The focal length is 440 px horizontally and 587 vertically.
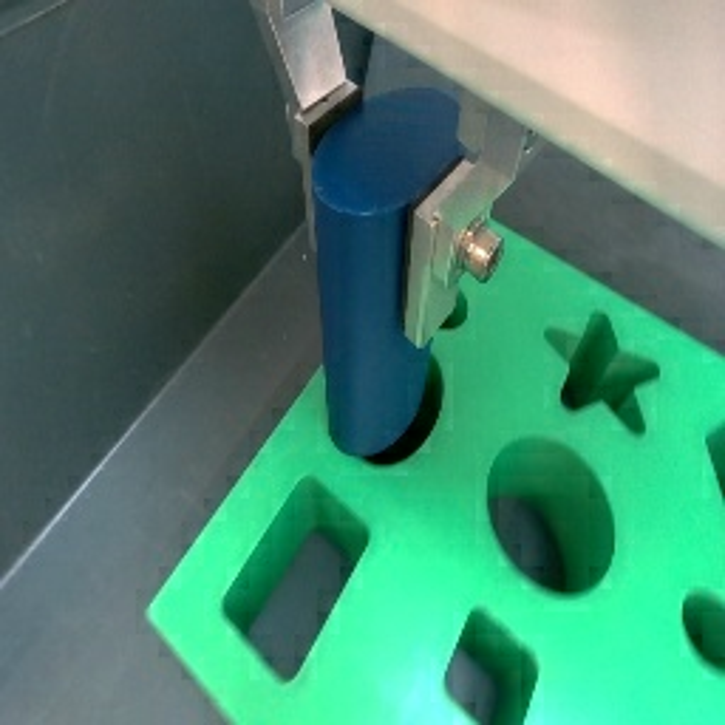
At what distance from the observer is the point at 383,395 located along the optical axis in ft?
0.524

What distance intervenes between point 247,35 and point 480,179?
8.32 inches

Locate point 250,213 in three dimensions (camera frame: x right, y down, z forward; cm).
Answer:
(-6.9, -7.4, 29.3)

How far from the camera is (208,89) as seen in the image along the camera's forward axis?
247 mm

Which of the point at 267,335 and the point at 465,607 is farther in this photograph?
the point at 267,335

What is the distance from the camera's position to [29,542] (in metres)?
0.222

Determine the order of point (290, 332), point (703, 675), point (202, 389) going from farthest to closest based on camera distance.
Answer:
point (290, 332)
point (202, 389)
point (703, 675)

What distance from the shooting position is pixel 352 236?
0.115 m

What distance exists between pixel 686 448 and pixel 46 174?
30.3 centimetres

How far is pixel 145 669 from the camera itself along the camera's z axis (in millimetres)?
199

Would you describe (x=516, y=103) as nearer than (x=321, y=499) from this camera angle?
Yes

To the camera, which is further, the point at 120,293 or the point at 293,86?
the point at 120,293

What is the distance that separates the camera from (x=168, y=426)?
255 mm

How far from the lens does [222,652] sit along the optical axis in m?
0.158

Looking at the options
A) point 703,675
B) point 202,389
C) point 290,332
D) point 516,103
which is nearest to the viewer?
point 516,103

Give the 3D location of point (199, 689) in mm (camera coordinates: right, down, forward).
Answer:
(-70, 110, 197)

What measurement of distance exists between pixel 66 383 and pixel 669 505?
285 millimetres

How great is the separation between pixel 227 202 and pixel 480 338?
0.166m

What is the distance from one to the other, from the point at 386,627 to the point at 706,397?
17.9 cm

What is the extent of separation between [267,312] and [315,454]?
122mm

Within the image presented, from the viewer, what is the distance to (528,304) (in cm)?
23.8

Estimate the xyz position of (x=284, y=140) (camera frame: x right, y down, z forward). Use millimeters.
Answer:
(-48, -114, 302)

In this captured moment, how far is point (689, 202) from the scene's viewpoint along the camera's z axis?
0.210 feet
